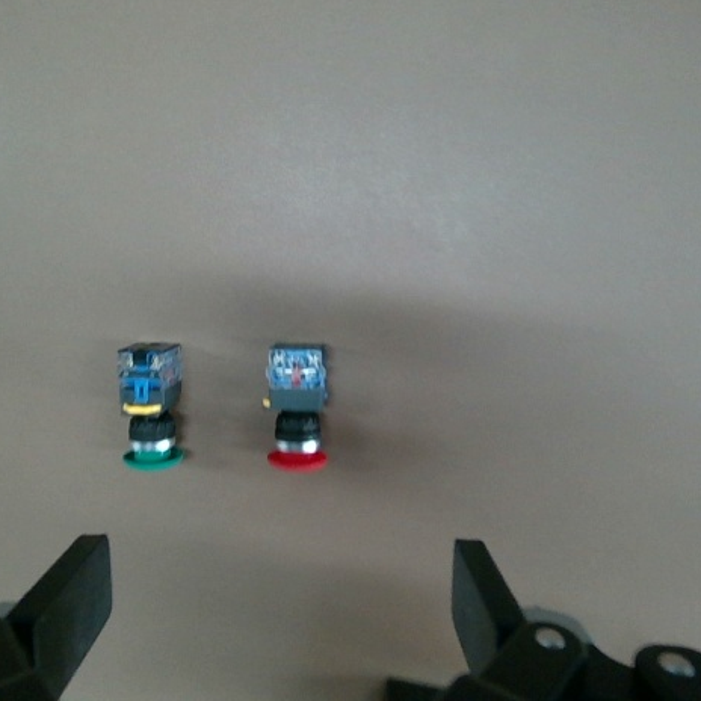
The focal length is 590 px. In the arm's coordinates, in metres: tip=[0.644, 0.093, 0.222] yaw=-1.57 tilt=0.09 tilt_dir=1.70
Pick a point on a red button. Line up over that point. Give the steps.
Red button: pixel (296, 405)
Where the gripper would land: (336, 387)
Gap right in the image ≈ -0.023 m
Gap up in the image ≈ -0.006 m
Image right, in the arm's axes = (cos(yaw), sin(yaw)) = (cos(-1.57), sin(-1.57)) = (0.001, -1.000)
Image up, in the arm's axes = (-sin(yaw), cos(yaw)) = (1.000, 0.001)
Move = gap right * image right + gap up * image up = -0.023 * (0.001, -1.000) + (-0.006) * (1.000, 0.001) = (-0.006, 0.023) m
Goal = tip + move = (0.644, 0.093) + (-0.006, 0.023) = (0.638, 0.116) m
Length of the move = sqrt((-0.006)^2 + 0.023^2) = 0.024 m
Lined up before moving (within 0.02 m)? 0.024 >= 0.02, so no
